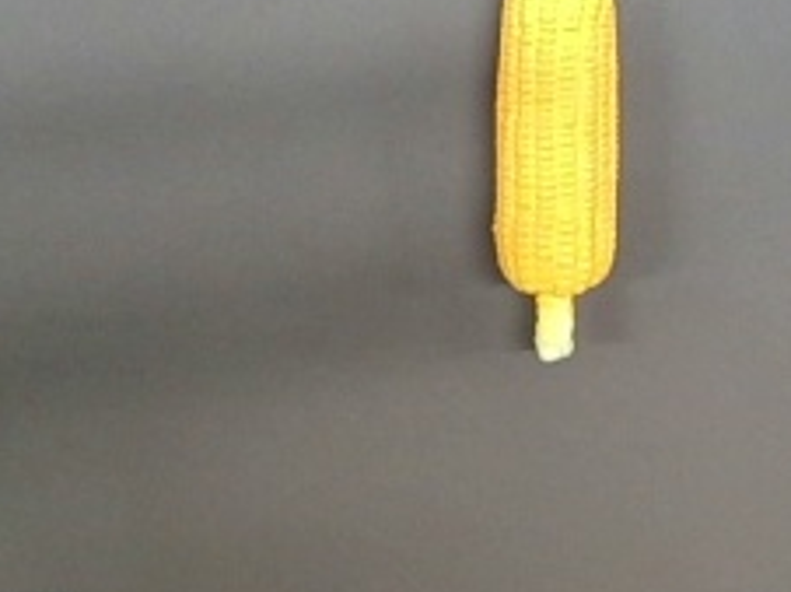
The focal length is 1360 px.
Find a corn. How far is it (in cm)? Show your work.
Pixel: (561, 15)
Endpoints: (497, 96), (616, 99)
Size in pixels = √((616 − 497)² + (99 − 96)²) = 119 px
Physical size ≈ 4.6 cm
Distance = focal length × physical size ÷ size in pixels = 1360 × 4.6 ÷ 119 = 52.6 cm
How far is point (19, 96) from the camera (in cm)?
56.7
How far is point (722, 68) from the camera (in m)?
0.558
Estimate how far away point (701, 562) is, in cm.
59.1
